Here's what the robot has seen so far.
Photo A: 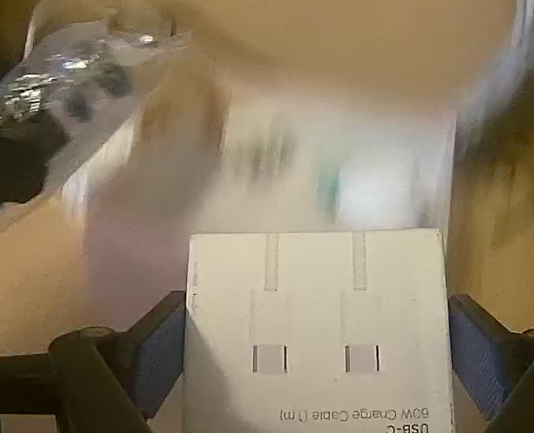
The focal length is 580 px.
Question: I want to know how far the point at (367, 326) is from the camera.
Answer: Roughly 4.8 inches

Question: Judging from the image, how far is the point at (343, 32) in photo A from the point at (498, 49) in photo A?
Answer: Roughly 5.2 inches

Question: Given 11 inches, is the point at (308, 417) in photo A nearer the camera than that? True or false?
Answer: True

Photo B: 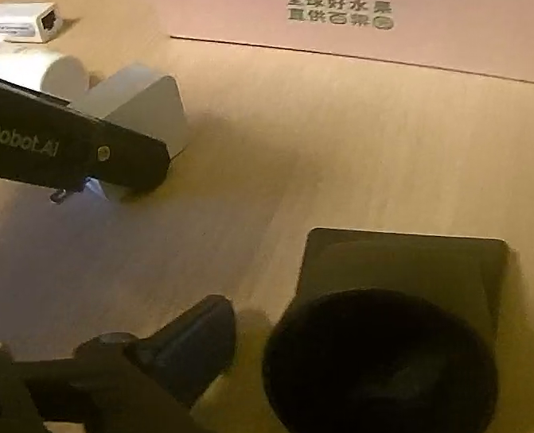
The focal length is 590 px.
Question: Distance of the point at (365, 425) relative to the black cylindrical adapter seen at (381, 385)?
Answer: Roughly 0.4 inches

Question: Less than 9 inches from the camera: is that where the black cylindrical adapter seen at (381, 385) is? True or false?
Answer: True

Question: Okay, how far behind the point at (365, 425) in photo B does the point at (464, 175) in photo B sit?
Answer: Roughly 3.3 inches

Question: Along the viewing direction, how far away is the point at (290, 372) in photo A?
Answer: Roughly 4.7 inches

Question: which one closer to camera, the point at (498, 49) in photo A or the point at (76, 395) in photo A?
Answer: The point at (76, 395) in photo A

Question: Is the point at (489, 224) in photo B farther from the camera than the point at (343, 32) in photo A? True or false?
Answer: False

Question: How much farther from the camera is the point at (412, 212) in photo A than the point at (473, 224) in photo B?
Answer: 8.2 inches

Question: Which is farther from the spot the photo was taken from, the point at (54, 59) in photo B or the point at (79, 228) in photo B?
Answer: The point at (54, 59) in photo B

